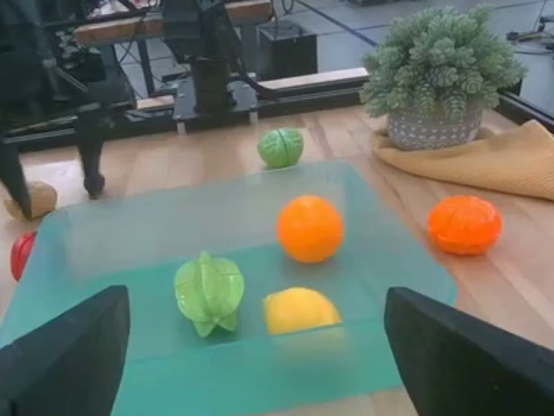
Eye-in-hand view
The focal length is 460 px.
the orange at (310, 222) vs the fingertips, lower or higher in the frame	higher
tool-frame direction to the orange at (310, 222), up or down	down
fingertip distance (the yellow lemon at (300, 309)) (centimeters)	19.0
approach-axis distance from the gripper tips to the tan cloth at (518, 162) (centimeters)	32.0
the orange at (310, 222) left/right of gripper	right
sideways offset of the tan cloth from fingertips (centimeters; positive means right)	+26.6
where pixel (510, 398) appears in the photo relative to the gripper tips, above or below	below
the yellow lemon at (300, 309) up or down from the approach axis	down
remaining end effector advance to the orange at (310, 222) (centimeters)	23.7
